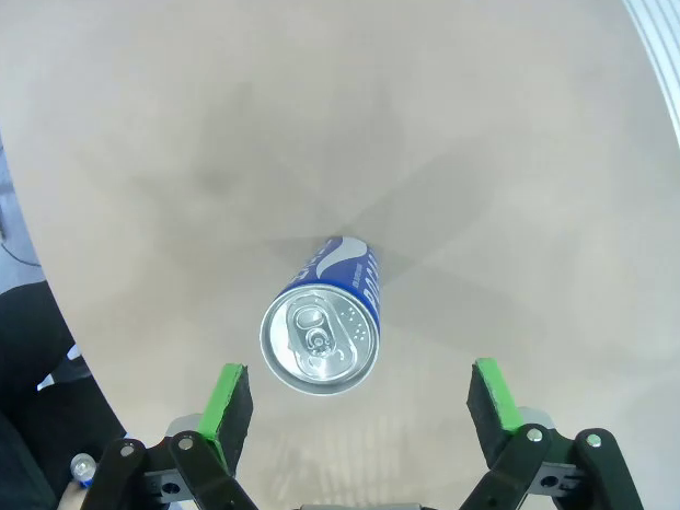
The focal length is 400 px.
The blue can located at <322, 342> has a depth from the camera of 170 mm.
In terms of distance to the camera, between the surface at <2, 246> and the surface at <169, 196> the larger belongs to the surface at <2, 246>.
The estimated depth of the surface at <173, 24> from the camera is 264 mm.
The direct distance between the blue can located at <322, 342> and the surface at <2, 246> works out to 1909 mm.
The z-distance from the camera to the surface at <217, 69> is 269 mm.
Between the surface at <169, 196> and the surface at <348, 116>, the distance is 151 mm.
The vector from the surface at <445, 383> to the surface at <217, 69> has a length of 303 mm.
